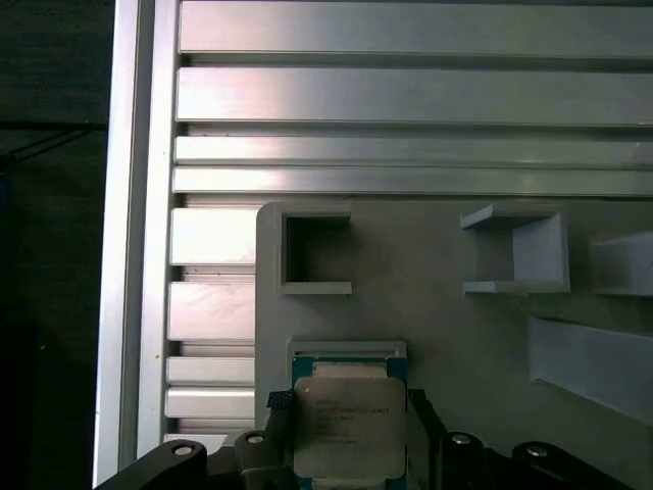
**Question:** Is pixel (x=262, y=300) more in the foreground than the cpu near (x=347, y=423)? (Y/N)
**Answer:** N.

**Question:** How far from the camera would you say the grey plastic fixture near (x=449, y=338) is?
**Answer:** It's roughly 0.208 meters from the lens.

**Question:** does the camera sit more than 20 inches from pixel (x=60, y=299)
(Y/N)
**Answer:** Y.

